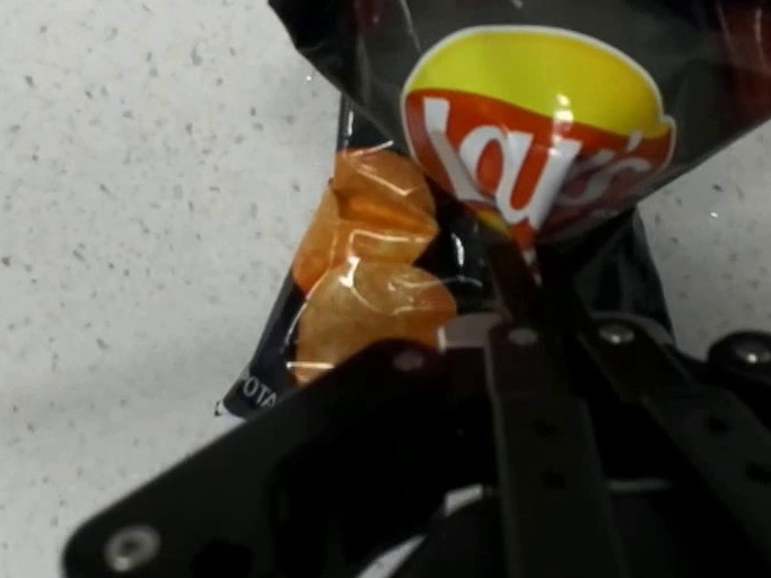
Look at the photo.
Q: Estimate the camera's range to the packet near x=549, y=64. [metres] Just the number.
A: 0.143
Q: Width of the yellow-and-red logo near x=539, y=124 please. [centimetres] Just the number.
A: 4.6
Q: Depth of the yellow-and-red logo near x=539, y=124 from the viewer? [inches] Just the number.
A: 5.6
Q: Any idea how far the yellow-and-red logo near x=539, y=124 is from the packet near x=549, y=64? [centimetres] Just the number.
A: 1.1
